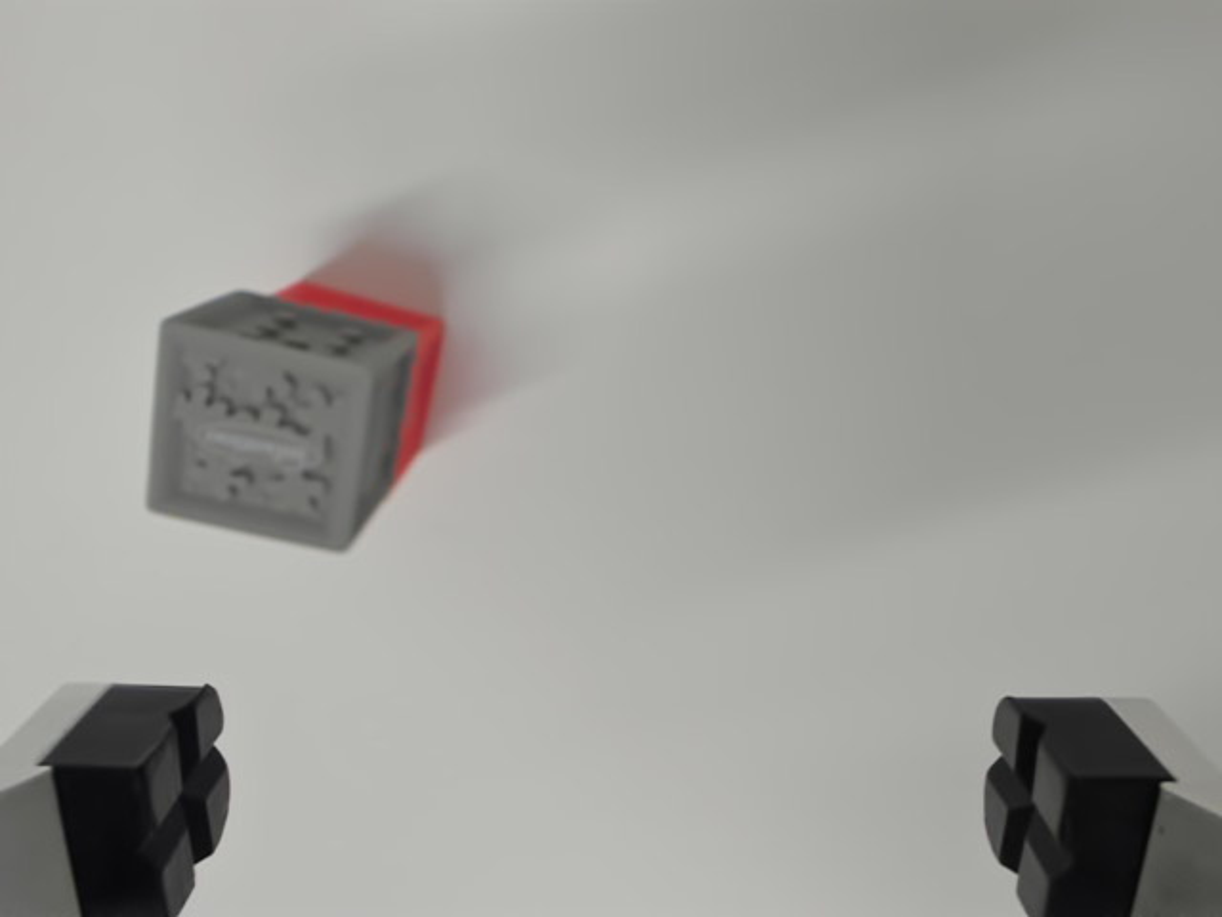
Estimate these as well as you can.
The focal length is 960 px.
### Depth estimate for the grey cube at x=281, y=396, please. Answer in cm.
25.4 cm

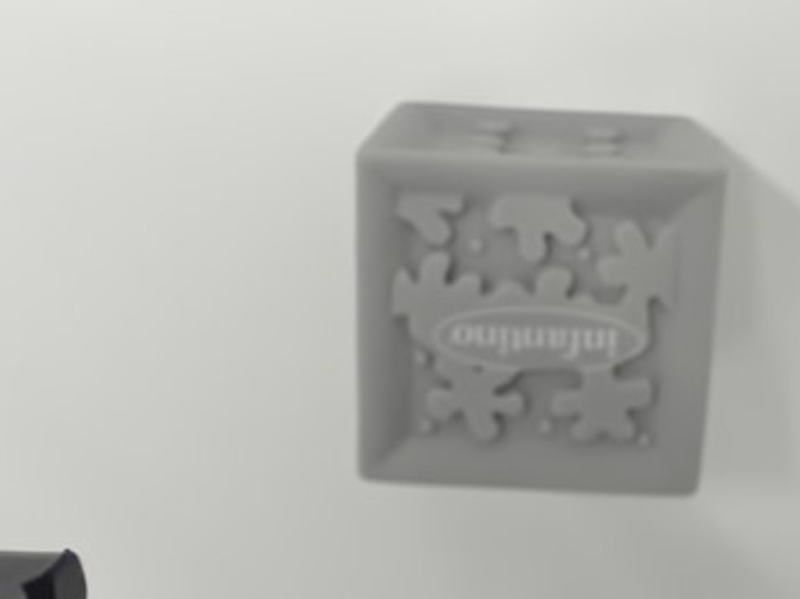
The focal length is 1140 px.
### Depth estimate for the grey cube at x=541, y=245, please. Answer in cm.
17.1 cm

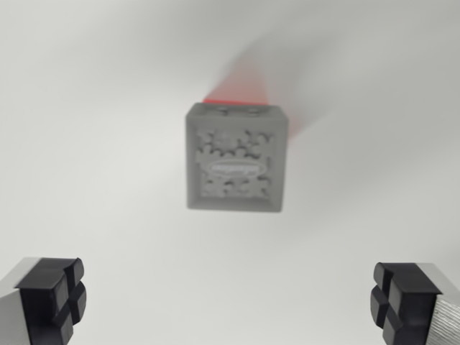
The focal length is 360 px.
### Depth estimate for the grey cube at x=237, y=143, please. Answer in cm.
19.7 cm

